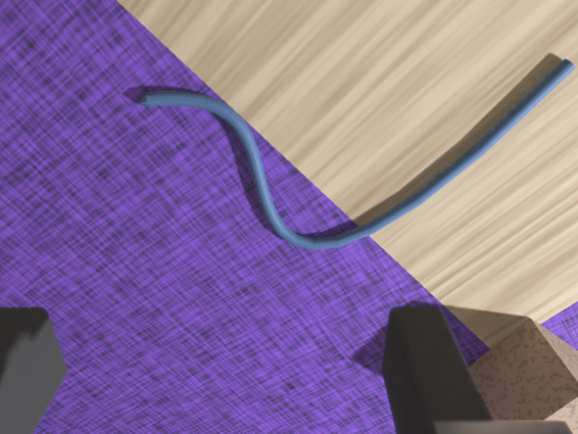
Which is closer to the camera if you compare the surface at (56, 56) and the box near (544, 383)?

the surface at (56, 56)

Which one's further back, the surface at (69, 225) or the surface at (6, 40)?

the surface at (69, 225)

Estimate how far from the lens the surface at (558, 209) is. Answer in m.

0.211 meters

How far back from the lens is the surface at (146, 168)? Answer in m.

0.203 meters

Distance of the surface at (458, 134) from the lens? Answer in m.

0.194 meters

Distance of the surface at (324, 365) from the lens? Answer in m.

0.261 meters

